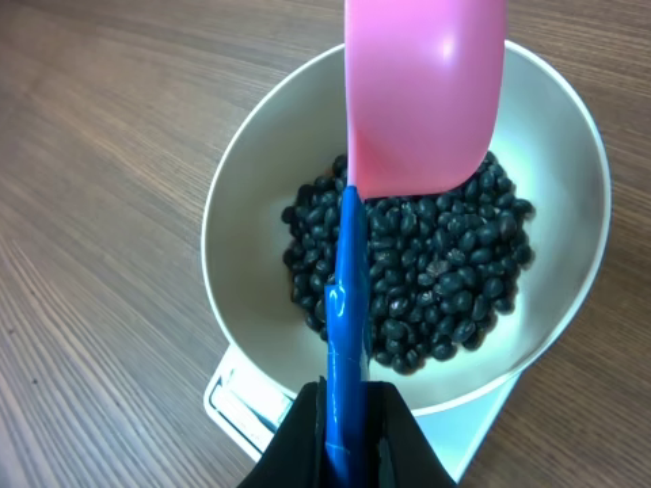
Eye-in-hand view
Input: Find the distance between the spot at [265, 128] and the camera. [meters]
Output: 0.223 m
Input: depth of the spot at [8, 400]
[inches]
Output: 15.0 in
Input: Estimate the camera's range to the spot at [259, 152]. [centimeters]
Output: 22.7 cm
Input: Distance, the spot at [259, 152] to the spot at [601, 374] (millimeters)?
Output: 205 mm
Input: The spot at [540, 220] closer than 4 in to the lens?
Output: no
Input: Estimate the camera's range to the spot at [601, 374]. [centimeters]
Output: 20.9 cm
